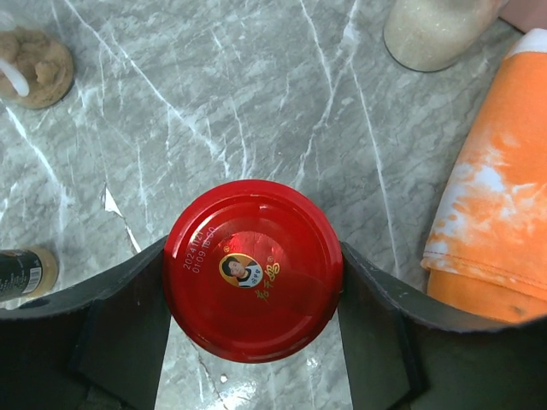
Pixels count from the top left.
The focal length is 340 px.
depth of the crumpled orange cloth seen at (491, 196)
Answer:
20.7 centimeters
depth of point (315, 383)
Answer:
24.3 centimeters
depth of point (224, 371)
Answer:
24.8 centimeters
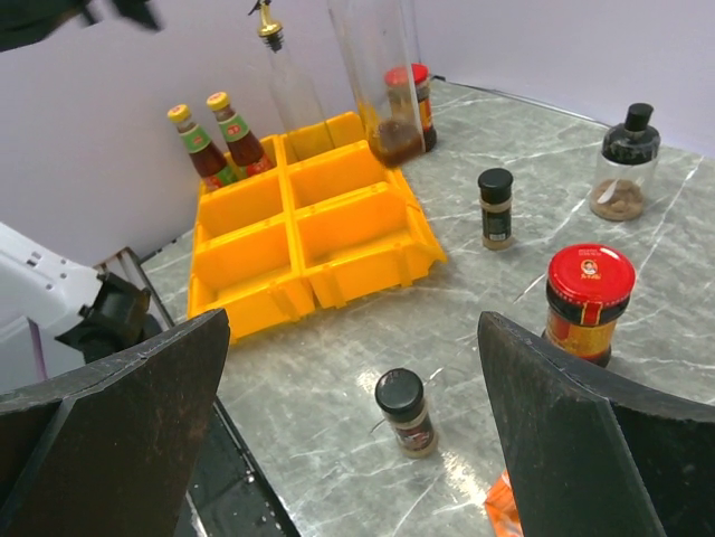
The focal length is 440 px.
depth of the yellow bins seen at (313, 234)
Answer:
61.2 centimeters
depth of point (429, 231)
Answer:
58.2 centimeters
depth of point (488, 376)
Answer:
13.5 centimeters
